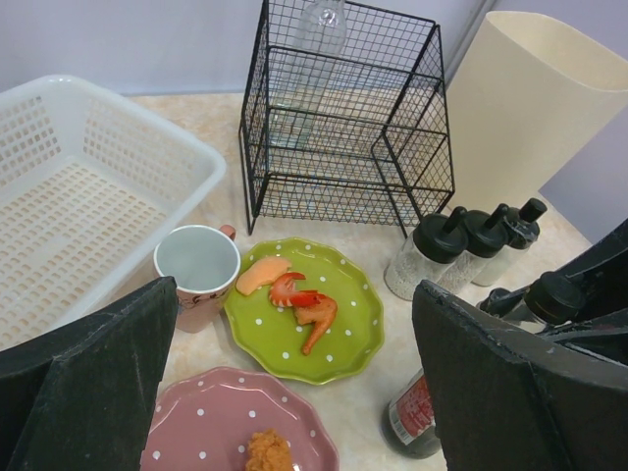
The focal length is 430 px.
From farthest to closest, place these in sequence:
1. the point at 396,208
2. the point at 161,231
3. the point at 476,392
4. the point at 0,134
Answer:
the point at 396,208 → the point at 0,134 → the point at 161,231 → the point at 476,392

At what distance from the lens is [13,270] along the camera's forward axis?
0.436m

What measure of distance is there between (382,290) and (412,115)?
31.2 centimetres

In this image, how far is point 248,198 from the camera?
0.614 m

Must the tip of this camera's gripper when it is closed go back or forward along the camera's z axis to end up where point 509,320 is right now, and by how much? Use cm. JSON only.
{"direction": "forward", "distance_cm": 17.0}

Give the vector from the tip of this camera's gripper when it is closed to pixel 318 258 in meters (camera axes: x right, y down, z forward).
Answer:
(0.013, 0.011, 0.416)

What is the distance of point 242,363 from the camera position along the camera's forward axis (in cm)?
45.2

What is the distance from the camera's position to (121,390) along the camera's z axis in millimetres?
101

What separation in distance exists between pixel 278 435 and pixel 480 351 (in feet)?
1.073

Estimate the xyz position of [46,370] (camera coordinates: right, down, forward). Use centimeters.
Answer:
(-4.7, 2.4, 7.1)

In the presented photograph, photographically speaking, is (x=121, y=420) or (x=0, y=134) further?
(x=0, y=134)

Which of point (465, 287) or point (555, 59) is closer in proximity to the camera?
point (465, 287)

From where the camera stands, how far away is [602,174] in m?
0.824

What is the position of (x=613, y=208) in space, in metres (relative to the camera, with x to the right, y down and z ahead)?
(0.561, -0.051, 0.820)

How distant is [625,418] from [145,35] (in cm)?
76.4

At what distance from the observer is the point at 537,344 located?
0.091 m

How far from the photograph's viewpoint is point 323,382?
446 mm

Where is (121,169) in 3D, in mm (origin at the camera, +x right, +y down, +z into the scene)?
(-257, -88, 548)

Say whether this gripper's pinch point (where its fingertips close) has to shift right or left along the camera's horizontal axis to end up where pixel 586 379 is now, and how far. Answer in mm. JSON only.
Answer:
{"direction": "right", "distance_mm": 51}

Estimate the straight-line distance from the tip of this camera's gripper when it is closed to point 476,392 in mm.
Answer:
70

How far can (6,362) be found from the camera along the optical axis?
0.073 m

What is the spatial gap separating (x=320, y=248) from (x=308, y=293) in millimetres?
96

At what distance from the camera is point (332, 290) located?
53.9 centimetres

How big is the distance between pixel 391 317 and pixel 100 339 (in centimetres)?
49.0

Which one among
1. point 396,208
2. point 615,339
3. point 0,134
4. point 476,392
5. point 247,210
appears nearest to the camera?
point 476,392

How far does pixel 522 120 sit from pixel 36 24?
0.691 m

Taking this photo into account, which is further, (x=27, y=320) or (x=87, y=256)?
(x=87, y=256)
